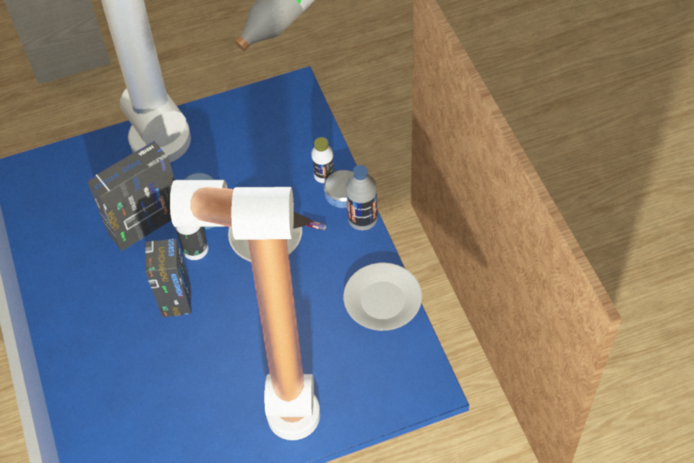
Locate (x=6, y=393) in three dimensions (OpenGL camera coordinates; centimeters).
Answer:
(-93.8, -44.8, -301.5)

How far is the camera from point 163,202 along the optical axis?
7.716 ft

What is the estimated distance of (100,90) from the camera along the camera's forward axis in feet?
11.881

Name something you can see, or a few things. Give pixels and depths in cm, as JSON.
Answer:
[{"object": "box", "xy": [168, 277], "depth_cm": 215.2}]

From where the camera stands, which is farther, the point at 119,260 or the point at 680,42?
the point at 680,42

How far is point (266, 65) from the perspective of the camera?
3.652m

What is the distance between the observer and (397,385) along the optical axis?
2170mm

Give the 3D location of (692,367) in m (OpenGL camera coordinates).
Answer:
(0.942, -0.371, -2.975)

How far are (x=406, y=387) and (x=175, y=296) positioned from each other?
1.643 ft

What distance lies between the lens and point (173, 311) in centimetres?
226.2

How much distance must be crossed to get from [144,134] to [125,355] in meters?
0.495

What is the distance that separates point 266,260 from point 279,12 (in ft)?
2.805

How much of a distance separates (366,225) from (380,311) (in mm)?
209

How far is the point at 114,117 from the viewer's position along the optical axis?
139.87 inches

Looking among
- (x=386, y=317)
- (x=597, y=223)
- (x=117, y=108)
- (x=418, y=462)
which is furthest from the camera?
(x=117, y=108)

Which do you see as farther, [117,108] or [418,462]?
[117,108]

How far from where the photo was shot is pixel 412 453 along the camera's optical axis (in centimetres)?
287.1

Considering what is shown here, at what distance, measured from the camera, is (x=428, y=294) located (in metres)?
3.138
